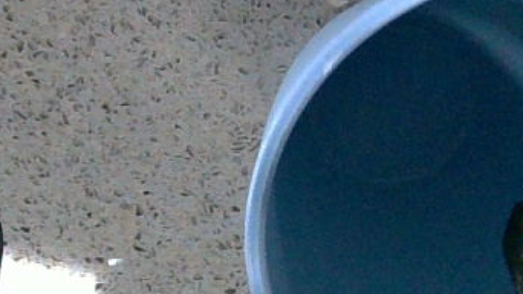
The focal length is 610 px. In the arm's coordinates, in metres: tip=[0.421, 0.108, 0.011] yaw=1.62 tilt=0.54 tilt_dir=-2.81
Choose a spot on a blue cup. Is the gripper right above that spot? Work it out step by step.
Blue cup: pixel (505, 78)
Where the gripper would land: (243, 224)
Error right in the picture ≈ 0.065 m
Error up in the picture ≈ 0.028 m
Picture right, in the arm's axes = (cos(yaw), sin(yaw)) = (cos(1.62), sin(1.62)) = (-0.049, 0.999)
Picture up, in the arm's axes = (-sin(yaw), cos(yaw)) = (-0.999, -0.049)
Move = error right × picture right + error up × picture up = 0.065 × (-0.049, 0.999) + 0.028 × (-0.999, -0.049) = (-0.031, 0.064) m
New position = tip + move = (0.421, 0.108) + (-0.031, 0.064) = (0.390, 0.172) m
Distance to move = √((-0.031)² + 0.064²) = 0.071 m
Lined up (within 0.02 m)? 0.071 ≥ 0.02, so no
